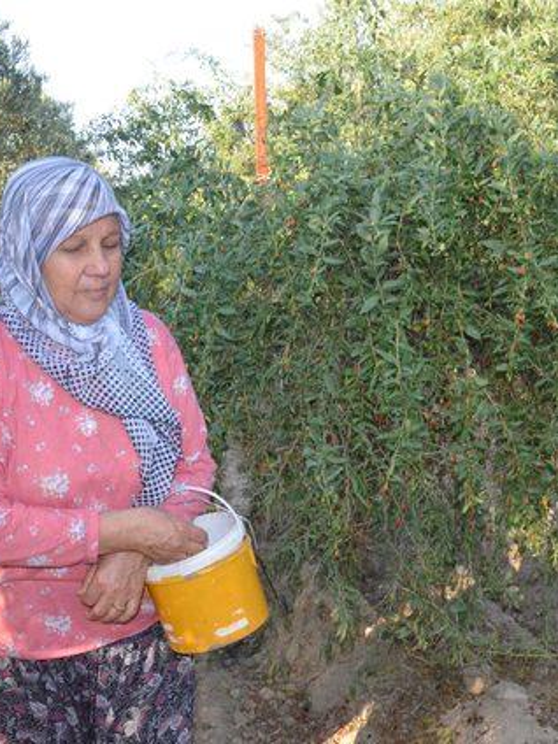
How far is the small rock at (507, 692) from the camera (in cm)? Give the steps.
Edges: (490, 689), (528, 696)
Real span: about 12.6 cm
Apparent span = sqrt((528 - 490)^2 + (696 - 689)^2) = 39 px
Focal length: about 960 px
Distance = focal length * real span / apparent span = 960 * 12.6 / 39 = 310.2 cm
